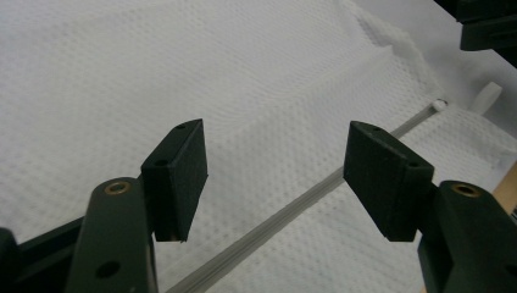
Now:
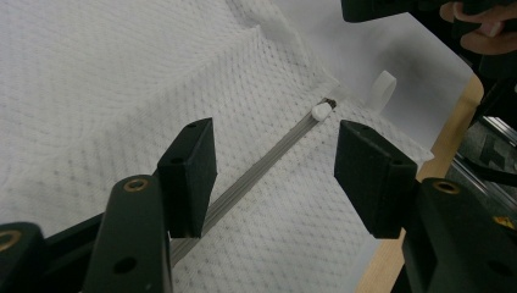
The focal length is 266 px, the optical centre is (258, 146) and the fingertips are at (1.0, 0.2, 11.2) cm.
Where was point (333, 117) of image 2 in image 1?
[446, 112]
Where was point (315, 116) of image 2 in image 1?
[436, 107]
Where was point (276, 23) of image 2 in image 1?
[404, 45]
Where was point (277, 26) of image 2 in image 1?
[405, 47]
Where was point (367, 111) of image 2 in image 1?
[472, 112]
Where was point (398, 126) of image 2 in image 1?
[498, 125]
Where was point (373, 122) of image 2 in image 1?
[477, 120]
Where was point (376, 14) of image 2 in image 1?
[489, 46]
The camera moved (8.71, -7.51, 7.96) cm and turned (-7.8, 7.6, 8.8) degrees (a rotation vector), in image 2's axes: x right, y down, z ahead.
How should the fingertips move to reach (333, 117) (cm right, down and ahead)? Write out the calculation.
Match in image 1: (446, 112)
Lens distortion: small
With the camera's turn undone = (446, 112) rotated by (7.8, -7.6, -8.8) degrees = (393, 54)
Shift in y = 54 - 117 = -63 px
Pixels from centre = 54 - 146 = -92 px
Depth = (focal length × move down - pixels from centre × move ahead) / shift = (266 × (-7.51) - (-92) × 7.96) / (-63) = (-1997.66 - (-732.32)) / (-63) = -1265.34 / (-63) = 20.1 cm
Right of the camera = (x - centre x) × depth / focal length = (333 - 258) × 20.1 / 266 = 5.7 cm
Down from the camera = (y - centre y) × depth / focal length = (117 - 146) × 20.1 / 266 = -2.2 cm
Offset = (right, down, depth) - fingertips = (5.7, -2.2, 20.1) - (1.0, 0.2, 11.2) = (4.7, -2.4, 8.9) cm
Would the fingertips close on that exact spot? no
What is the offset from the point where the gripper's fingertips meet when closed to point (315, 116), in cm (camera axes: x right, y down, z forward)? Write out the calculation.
Match in image 1: (436, 107)
Lens distortion: small
With the camera's turn undone = (436, 107) rotated by (7.8, -7.6, -8.8) degrees = (384, 50)
Shift in x = 384 - 315 = 69 px
Pixels from centre = 384 - 258 = 126 px
Depth = (focal length × move right - pixels from centre × move ahead) / shift = (266 × 8.71 - 126 × 7.96) / 69 = (2316.86 - 1002.96) / 69 = 1313.9 / 69 = 19.0 cm
Right of the camera = (x - centre x) × depth / focal length = (315 - 258) × 19.0 / 266 = 4.1 cm
Down from the camera = (y - centre y) × depth / focal length = (116 - 146) × 19.0 / 266 = -2.1 cm
Offset = (right, down, depth) - fingertips = (4.1, -2.1, 19.0) - (1.0, 0.2, 11.2) = (3.1, -2.3, 7.8) cm
Would the fingertips close on that exact spot? no
